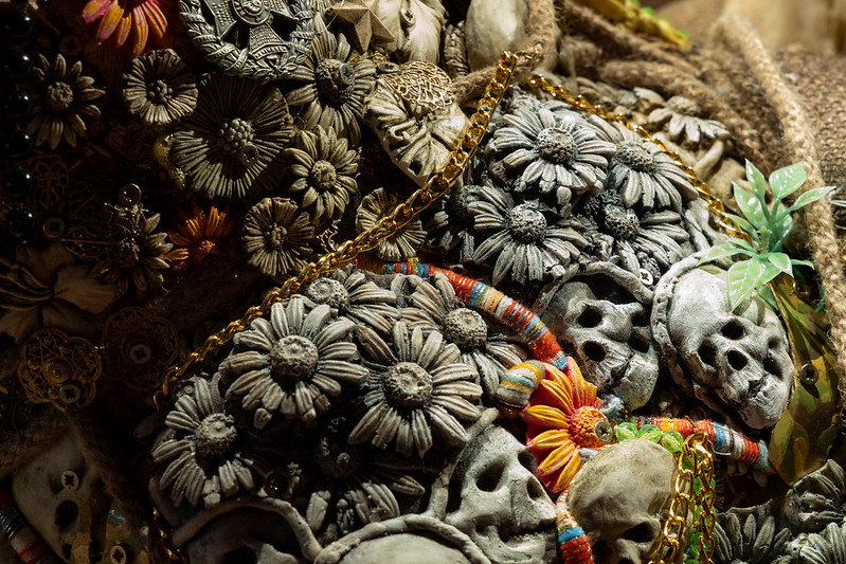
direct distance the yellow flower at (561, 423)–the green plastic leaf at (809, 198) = 11 cm
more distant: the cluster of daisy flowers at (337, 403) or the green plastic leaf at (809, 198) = the green plastic leaf
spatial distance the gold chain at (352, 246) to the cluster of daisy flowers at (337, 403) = 5 cm
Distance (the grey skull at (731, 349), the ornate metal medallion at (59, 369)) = 19 cm
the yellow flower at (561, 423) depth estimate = 35 cm
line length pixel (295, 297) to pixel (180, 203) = 4 cm
